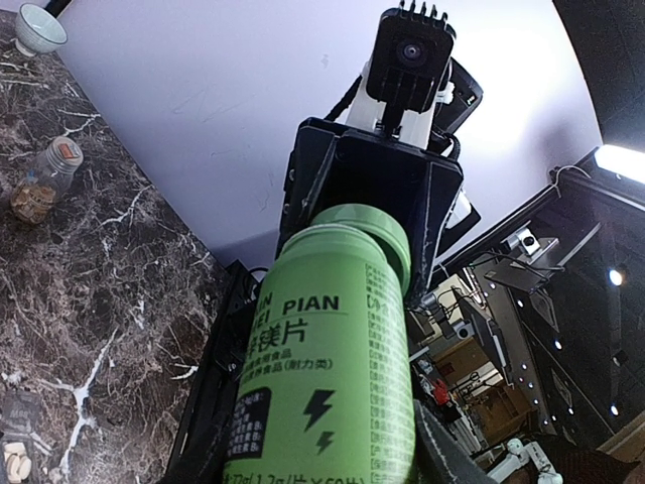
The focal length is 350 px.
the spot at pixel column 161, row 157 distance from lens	64.1 cm
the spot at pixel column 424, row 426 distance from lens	7.7 cm
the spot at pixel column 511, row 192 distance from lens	69.5 cm
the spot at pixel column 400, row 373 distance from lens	8.1 cm
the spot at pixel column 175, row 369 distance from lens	38.1 cm
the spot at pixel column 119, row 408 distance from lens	27.3 cm
